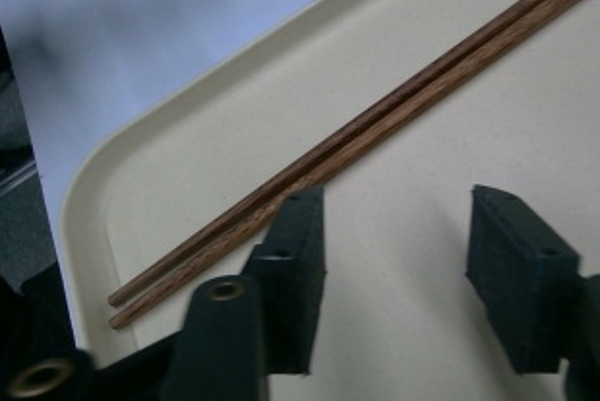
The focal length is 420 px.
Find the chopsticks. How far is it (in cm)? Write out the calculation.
Location: (390, 107)
Opposite edges: (353, 118), (373, 147)
Span in the image = sqrt((373 - 353)^2 + (147 - 118)^2) = 35 px
Actual span: about 1.3 cm
Depth = focal length * actual span / span in the image = 420 * 1.3 / 35 = 15.6 cm
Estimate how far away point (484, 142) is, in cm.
14.5
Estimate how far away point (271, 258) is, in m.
0.073
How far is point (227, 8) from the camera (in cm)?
20.9
